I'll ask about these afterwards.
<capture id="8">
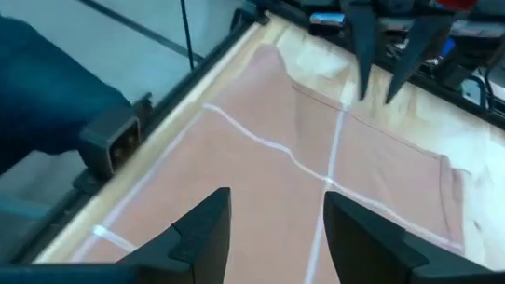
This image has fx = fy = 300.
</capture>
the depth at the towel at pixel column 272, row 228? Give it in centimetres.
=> The distance from the camera to the towel at pixel column 272, row 228 is 29.6 cm.
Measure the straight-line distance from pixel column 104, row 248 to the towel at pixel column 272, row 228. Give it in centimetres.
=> The actual distance between pixel column 104, row 248 and the towel at pixel column 272, row 228 is close to 15.1 cm.
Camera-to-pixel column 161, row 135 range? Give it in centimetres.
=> Relative to the camera, pixel column 161, row 135 sits at a depth of 32.4 cm.
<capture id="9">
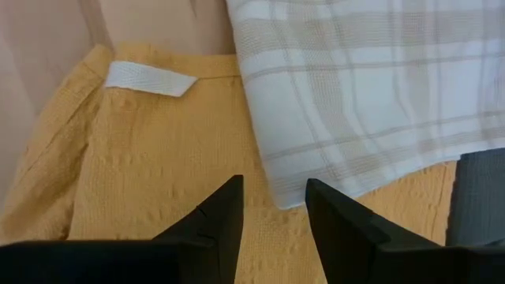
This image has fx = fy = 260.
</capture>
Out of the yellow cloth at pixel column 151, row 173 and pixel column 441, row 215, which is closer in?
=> Of pixel column 441, row 215 and the yellow cloth at pixel column 151, row 173, the one nearer the lens is the yellow cloth at pixel column 151, row 173.
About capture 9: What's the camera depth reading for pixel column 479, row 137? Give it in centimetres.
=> Pixel column 479, row 137 sits 16.7 cm from the camera.
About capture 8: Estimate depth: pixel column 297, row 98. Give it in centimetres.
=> Measured from the camera, pixel column 297, row 98 is 43.6 cm away.
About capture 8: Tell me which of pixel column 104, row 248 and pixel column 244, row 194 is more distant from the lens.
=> Looking at pixel column 104, row 248 and pixel column 244, row 194, the one further back is pixel column 244, row 194.
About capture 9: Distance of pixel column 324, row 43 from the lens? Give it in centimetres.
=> Looking through the camera, pixel column 324, row 43 is about 13.5 cm away.
